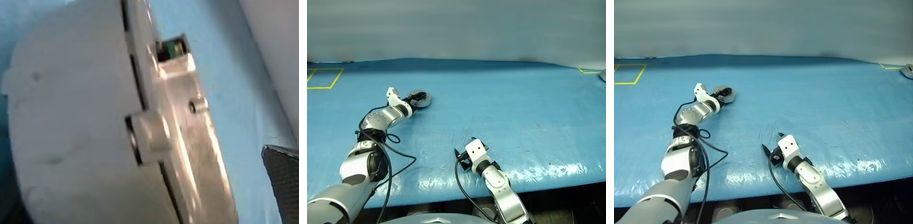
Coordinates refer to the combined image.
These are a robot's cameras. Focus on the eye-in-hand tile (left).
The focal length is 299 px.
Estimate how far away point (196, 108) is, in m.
0.075
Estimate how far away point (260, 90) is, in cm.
34.7
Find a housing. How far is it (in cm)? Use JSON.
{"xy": [72, 157], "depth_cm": 6.0}
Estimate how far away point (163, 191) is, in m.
0.059
